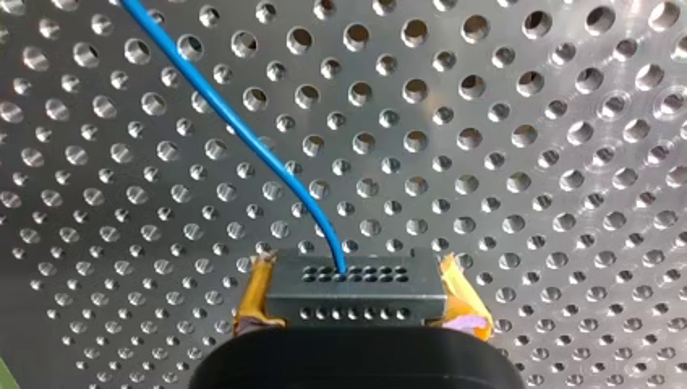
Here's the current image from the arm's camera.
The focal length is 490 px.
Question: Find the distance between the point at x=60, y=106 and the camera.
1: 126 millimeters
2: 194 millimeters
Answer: 2

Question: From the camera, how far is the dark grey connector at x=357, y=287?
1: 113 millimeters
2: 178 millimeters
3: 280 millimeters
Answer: 1

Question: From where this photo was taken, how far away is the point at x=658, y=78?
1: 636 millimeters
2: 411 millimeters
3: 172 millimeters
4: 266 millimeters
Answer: 3

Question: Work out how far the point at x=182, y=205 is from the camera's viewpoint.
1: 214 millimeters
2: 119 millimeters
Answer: 1

